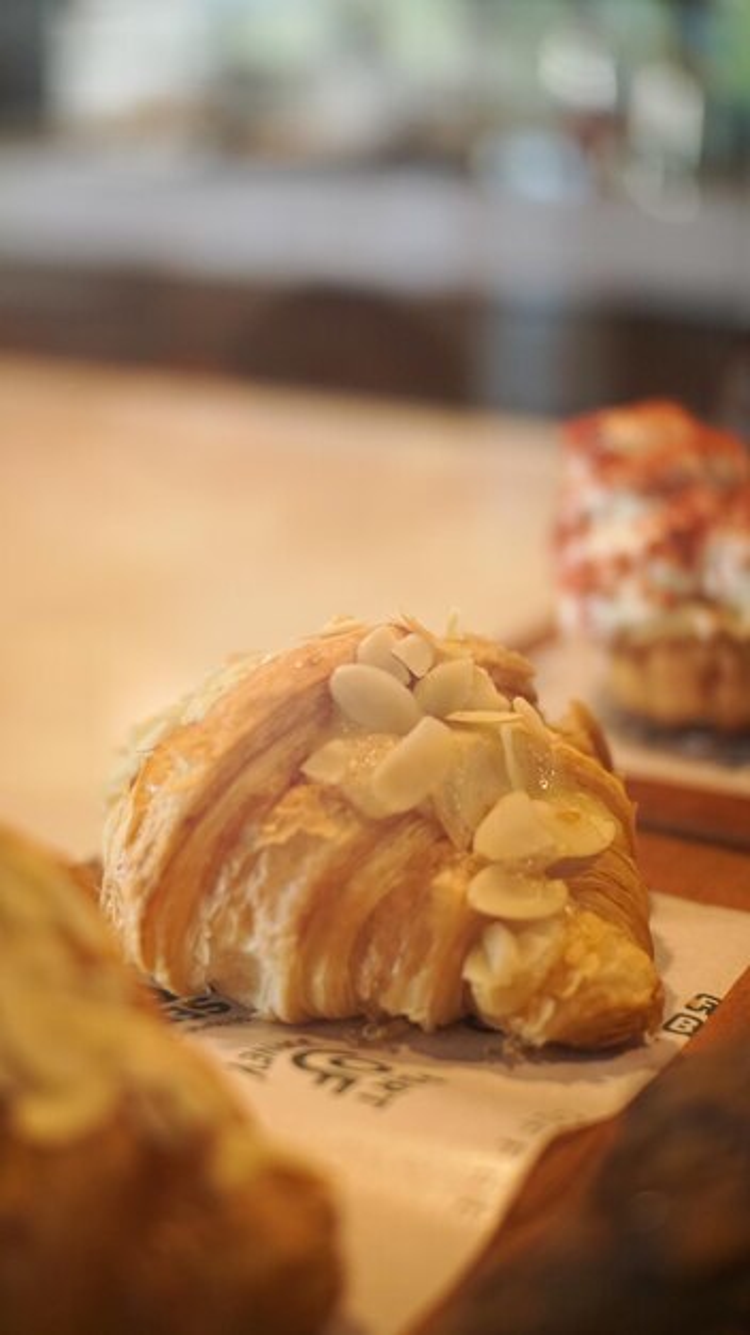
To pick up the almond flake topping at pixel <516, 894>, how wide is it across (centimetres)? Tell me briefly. Looks like 1.0 centimetres.
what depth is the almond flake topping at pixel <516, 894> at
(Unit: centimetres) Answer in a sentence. It's 60.6 centimetres away.
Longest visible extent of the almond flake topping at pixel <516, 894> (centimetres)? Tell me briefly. Probably 2.0 centimetres.
